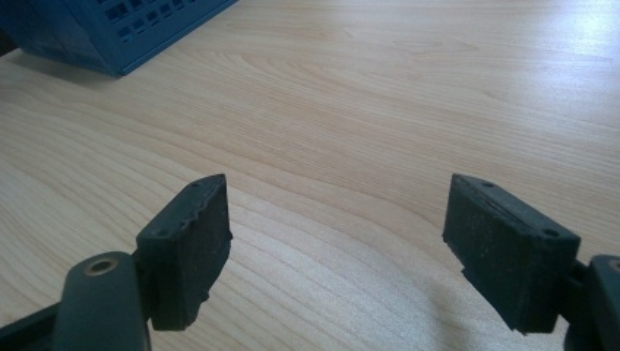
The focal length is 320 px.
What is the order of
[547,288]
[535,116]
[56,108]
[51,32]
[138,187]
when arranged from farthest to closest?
1. [51,32]
2. [56,108]
3. [138,187]
4. [535,116]
5. [547,288]

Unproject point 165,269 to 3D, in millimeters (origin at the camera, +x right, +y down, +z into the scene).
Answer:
(-30, 20, 66)

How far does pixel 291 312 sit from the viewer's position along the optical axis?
12.6cm

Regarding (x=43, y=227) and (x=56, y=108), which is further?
(x=56, y=108)

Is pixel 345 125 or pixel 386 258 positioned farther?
pixel 345 125

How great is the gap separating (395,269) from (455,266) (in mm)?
23

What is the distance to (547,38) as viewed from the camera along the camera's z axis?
0.707 feet

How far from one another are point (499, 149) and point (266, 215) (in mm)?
122

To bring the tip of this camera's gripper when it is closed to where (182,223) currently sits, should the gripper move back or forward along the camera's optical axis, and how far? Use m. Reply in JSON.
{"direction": "back", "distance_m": 0.042}

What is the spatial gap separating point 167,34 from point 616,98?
1.226 ft

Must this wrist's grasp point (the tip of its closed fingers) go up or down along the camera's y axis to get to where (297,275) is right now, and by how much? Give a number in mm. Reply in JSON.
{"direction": "down", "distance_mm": 36}

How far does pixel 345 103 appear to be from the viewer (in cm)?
21.1

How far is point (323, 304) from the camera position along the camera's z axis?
12.5 cm

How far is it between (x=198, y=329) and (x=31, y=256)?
11.8cm

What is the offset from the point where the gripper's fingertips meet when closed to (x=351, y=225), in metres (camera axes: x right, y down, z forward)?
(0.011, 0.017, 0.035)

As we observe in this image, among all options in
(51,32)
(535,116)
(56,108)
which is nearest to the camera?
(535,116)

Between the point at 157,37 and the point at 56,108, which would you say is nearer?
the point at 56,108

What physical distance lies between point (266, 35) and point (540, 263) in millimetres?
303

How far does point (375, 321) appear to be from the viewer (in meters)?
0.118

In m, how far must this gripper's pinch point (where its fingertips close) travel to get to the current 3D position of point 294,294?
0.049

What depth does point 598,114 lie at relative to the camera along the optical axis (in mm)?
162

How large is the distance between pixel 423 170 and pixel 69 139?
267 millimetres

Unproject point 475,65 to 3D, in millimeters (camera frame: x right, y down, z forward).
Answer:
(111, -74, 211)

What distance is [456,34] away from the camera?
0.796 ft

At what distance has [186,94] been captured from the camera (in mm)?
262

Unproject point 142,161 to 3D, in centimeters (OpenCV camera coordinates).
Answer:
(-11.2, -0.9, 21.2)

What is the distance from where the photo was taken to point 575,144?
0.503 ft
